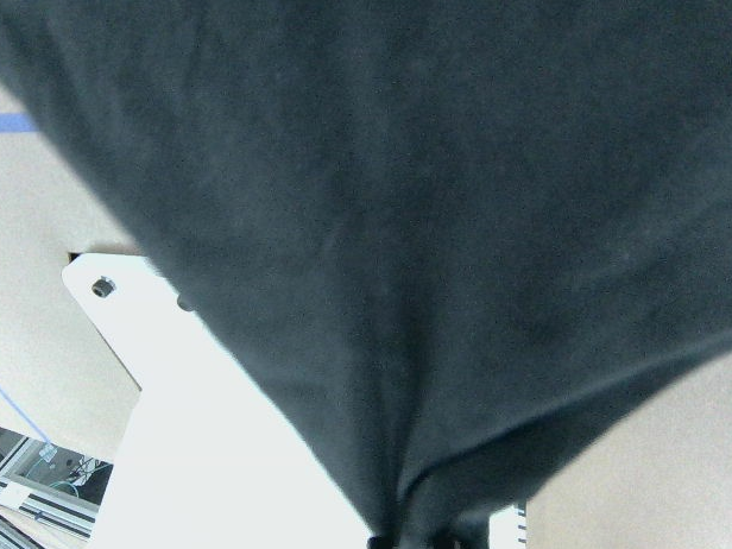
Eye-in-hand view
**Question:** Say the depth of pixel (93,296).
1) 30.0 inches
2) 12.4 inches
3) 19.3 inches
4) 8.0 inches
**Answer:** 2

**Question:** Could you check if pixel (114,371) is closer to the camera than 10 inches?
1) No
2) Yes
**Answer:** 1

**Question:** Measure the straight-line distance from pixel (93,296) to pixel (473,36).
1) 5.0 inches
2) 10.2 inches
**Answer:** 2

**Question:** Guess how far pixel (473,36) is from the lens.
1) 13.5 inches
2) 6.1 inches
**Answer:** 2

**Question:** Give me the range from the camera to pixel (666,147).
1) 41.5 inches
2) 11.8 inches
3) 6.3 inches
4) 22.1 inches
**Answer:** 3

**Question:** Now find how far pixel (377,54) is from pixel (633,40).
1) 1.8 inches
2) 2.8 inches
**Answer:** 2

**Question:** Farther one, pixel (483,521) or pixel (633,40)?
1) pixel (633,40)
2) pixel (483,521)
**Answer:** 2

